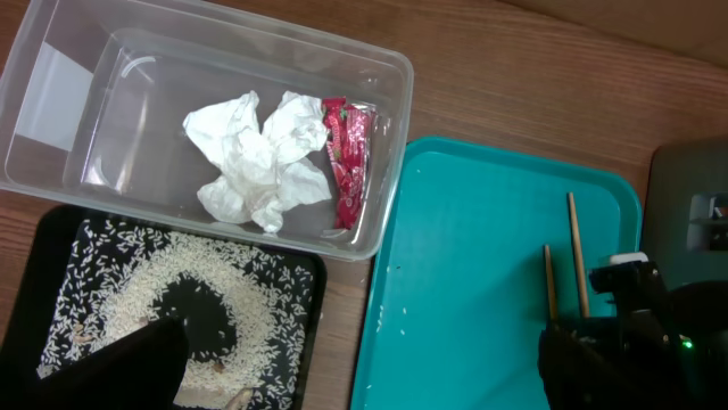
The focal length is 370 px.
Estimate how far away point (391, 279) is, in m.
0.40
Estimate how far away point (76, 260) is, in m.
0.37
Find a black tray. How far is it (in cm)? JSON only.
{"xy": [26, 336], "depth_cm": 35.2}
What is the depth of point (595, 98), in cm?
46.0
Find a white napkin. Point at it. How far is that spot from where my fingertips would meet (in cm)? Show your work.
Where the fingertips would meet: pixel (361, 337), depth ~ 9.5 cm
White napkin: pixel (271, 181), depth ~ 36.2 cm
Ahead = object depth - fingertip depth = 36.2 - 9.5 = 26.7 cm
Right of the fingertips ~ -9.1 cm
Down from the fingertips ~ -5.8 cm
Total distance = sqrt(ahead**2 + right**2 + down**2) = sqrt(26.7**2 + (-9.1)**2 + (-5.8)**2) = 28.8 cm
